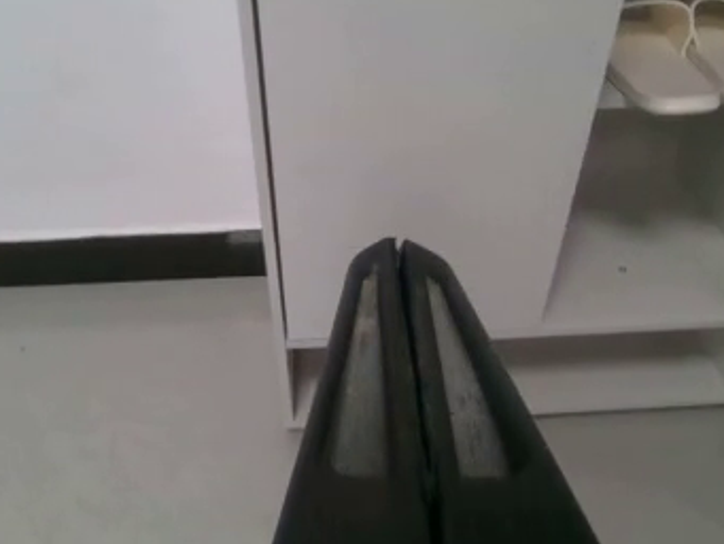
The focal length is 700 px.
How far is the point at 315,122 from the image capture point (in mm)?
435

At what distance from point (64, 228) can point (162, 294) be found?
0.410 feet

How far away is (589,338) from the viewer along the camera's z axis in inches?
27.93

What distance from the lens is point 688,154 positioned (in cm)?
71.7

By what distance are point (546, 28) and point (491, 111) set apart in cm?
5.8

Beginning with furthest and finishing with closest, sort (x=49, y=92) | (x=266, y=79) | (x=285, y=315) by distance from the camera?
(x=49, y=92) → (x=285, y=315) → (x=266, y=79)

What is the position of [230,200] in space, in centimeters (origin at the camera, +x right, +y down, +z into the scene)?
(-14.3, -7.6, 74.2)

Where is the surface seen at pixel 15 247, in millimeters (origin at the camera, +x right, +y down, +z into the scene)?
(-379, -27, 745)

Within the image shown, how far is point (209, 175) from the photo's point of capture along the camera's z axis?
719mm

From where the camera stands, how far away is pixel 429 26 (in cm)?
40.5

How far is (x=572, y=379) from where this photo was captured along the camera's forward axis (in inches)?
26.85

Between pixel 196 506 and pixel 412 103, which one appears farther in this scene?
pixel 196 506

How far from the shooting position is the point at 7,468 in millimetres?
608

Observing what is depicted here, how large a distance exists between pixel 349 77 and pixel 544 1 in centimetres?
11.9

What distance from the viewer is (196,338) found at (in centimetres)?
72.8

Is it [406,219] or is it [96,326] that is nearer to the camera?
[406,219]

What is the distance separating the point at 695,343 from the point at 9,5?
71.8 cm

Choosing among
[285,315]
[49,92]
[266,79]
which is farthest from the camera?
[49,92]

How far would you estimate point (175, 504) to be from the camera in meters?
0.59

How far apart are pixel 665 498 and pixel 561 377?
5.51 inches

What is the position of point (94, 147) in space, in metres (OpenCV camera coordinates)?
(-0.269, -0.124, 0.689)

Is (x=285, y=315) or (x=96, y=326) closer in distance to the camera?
(x=285, y=315)

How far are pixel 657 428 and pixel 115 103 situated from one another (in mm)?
603
